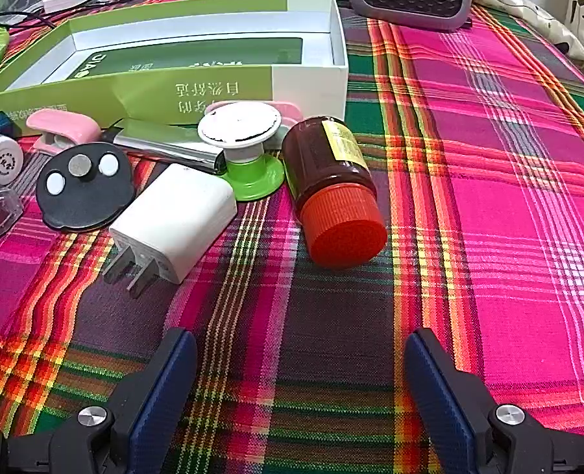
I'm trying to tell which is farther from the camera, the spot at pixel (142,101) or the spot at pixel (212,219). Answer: the spot at pixel (142,101)
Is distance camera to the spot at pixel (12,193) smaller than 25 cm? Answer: yep
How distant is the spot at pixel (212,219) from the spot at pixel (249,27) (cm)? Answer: 22.5 cm
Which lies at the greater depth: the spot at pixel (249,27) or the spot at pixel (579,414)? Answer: the spot at pixel (249,27)
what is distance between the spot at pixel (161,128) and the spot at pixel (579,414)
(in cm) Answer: 21.9 cm
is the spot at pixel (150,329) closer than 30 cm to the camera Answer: yep
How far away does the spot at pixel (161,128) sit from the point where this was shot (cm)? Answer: 18.9 cm
